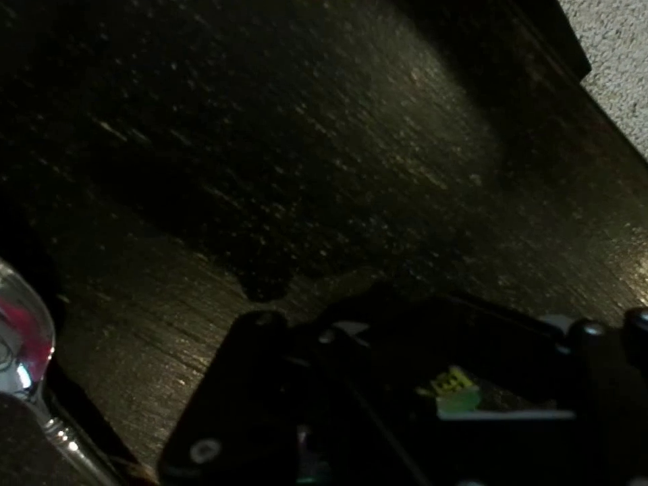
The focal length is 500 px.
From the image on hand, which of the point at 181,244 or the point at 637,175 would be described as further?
the point at 637,175

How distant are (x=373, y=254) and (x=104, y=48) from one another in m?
0.103

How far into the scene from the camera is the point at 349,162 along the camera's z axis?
16.4 centimetres

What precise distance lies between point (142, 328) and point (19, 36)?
0.296 ft

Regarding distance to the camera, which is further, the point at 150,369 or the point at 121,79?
the point at 150,369

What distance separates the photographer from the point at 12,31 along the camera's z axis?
0.452 ft

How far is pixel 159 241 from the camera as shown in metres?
0.159

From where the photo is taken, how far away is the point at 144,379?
0.554 feet

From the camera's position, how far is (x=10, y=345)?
143mm

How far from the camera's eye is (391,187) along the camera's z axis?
0.169m

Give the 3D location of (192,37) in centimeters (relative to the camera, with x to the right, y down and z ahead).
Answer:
(-3.8, -6.0, 14.6)

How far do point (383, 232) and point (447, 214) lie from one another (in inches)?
0.95

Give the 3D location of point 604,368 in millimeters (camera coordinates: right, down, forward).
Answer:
(61, 27, 104)

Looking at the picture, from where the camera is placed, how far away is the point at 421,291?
0.154m

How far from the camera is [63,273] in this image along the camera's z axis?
6.12 inches

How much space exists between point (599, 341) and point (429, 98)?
92 millimetres
